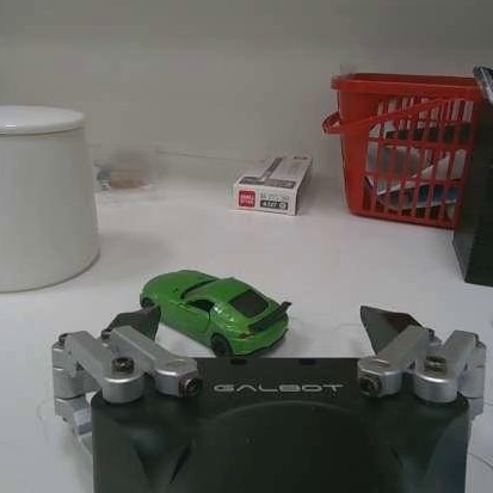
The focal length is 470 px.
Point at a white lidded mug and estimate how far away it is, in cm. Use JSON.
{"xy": [12, 195], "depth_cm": 25.0}
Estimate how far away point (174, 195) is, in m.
0.457
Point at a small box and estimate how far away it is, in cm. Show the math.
Location: (272, 183)
Edge pixels: (237, 179), (302, 186)
Span in the image = √((302 − 237)² + (186 − 179)²) = 65 px
Physical span ≈ 6.1 cm
Distance = focal length × physical span ÷ span in the image = 470 × 6.1 ÷ 65 = 44.1 cm
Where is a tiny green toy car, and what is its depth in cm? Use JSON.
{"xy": [217, 310], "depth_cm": 21.5}
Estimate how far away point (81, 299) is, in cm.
26.3
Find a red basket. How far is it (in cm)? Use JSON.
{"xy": [400, 147], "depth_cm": 37.3}
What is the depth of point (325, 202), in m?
0.448
